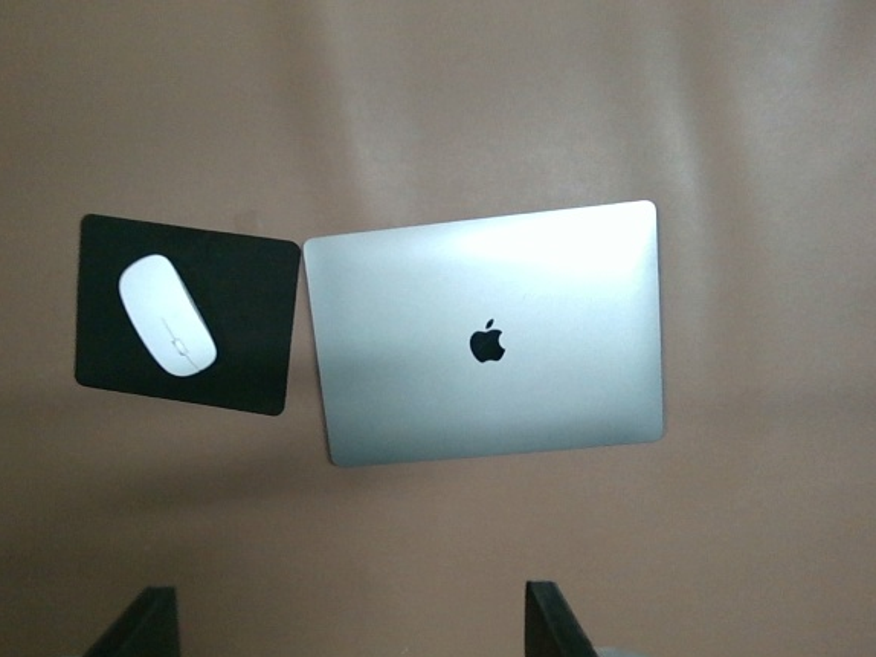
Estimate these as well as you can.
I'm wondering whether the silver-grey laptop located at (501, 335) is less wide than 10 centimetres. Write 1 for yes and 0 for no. 0
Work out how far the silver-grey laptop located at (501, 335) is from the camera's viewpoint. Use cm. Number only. 52.2
